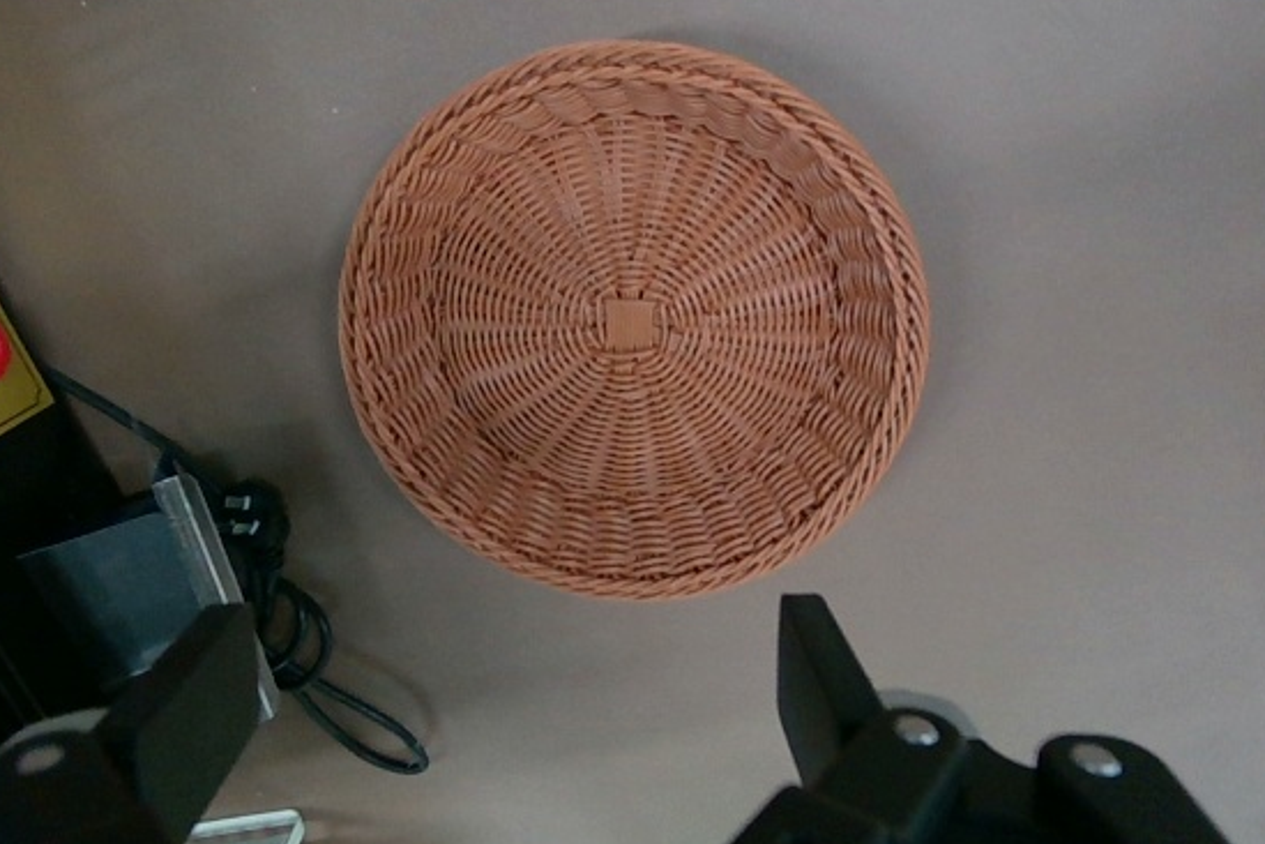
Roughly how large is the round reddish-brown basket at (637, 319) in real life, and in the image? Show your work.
Actual span ≈ 28.6 cm
Edges: (342, 320), (927, 320)
Span in the image = 927 − 342 = 585 px
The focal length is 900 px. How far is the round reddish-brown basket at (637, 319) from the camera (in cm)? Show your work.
Depth = focal length × actual span / span in the image = 900 × 28.6 / 585 = 44.0 cm
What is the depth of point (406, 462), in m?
0.470
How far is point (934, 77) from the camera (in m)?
0.450
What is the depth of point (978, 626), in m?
0.544
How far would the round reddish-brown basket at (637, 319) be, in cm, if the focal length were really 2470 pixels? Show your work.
Depth = focal length × actual span / span in the image = 2470 × 28.6 / 585 = 120.8 cm
